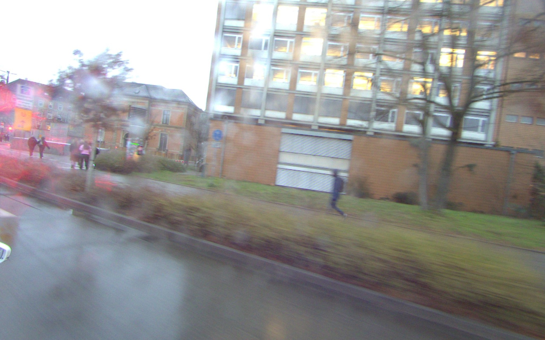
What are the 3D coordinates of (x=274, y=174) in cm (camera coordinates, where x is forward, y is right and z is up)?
(2341, 6, 28)

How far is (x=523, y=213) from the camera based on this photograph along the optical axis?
748 inches

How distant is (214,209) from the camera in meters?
6.26

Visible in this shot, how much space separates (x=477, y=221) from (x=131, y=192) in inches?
543

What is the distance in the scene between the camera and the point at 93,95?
7.85 meters

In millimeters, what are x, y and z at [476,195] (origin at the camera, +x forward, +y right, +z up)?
(20781, 15070, -1303)

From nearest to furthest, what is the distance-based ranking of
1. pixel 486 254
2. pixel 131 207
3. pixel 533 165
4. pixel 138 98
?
pixel 486 254, pixel 131 207, pixel 533 165, pixel 138 98

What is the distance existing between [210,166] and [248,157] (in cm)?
352

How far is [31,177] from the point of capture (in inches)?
398

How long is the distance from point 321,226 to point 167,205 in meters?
3.61

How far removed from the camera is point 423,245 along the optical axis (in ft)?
15.1

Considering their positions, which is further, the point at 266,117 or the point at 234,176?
the point at 266,117

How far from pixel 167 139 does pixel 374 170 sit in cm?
4477

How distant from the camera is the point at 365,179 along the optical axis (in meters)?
22.1

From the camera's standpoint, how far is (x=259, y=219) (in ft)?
18.4

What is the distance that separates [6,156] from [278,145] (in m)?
16.5

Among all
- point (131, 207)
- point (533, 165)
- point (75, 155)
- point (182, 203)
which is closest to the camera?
point (182, 203)

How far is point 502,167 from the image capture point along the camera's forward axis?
2028 cm

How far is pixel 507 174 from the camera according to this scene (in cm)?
1925

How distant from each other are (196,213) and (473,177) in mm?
22165

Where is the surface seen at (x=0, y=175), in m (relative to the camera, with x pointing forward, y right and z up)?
(11.55, -11.27, 0.08)

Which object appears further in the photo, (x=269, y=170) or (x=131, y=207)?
(x=269, y=170)
